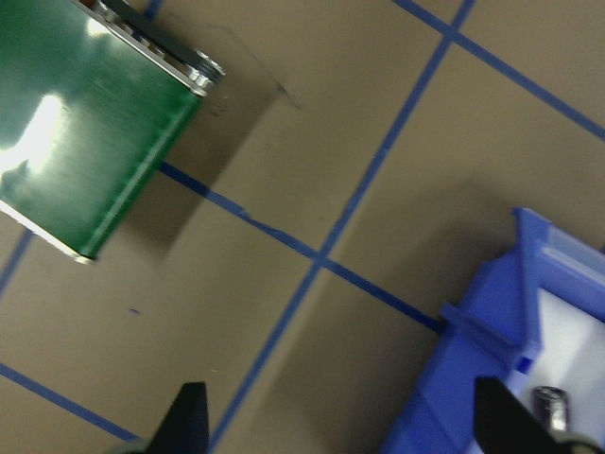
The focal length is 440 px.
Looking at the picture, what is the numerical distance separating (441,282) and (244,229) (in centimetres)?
19.4

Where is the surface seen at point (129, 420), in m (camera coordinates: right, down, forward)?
(-0.170, 0.187, 0.414)

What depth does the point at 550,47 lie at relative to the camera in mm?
406

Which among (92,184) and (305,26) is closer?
(92,184)

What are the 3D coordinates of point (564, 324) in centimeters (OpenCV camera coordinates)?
(24.4, 9.6, 41.5)

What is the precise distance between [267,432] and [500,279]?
26.0 centimetres

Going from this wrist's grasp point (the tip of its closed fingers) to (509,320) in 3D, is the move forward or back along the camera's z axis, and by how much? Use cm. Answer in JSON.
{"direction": "forward", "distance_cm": 16.1}

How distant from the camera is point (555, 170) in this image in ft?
1.361

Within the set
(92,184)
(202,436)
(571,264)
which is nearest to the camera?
(202,436)

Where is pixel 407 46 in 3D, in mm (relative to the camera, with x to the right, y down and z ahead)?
(91, -162, 400)

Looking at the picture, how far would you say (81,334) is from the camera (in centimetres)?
40.6

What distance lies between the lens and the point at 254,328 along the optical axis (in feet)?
1.355

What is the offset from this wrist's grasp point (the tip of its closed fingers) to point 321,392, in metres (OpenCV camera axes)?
(0.002, 0.102, 0.261)

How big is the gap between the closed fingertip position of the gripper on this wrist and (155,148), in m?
0.240

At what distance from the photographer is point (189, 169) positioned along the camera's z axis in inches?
15.65

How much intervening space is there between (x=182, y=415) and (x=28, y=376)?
0.375 m

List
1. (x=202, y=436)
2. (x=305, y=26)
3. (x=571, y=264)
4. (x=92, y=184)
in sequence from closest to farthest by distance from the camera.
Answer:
(x=202, y=436) < (x=92, y=184) < (x=571, y=264) < (x=305, y=26)

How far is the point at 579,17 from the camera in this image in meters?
0.405

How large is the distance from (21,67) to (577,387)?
0.551 metres

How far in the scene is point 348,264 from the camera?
41.3 centimetres

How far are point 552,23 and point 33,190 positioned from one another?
0.468 metres

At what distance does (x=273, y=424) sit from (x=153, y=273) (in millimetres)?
184

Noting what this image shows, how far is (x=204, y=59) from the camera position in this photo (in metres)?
0.321

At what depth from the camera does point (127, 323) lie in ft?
1.334

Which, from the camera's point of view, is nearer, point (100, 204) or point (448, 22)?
point (100, 204)

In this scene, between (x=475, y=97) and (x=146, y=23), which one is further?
(x=475, y=97)

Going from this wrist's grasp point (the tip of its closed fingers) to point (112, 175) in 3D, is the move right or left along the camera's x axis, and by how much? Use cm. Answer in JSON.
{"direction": "left", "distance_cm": 15.7}
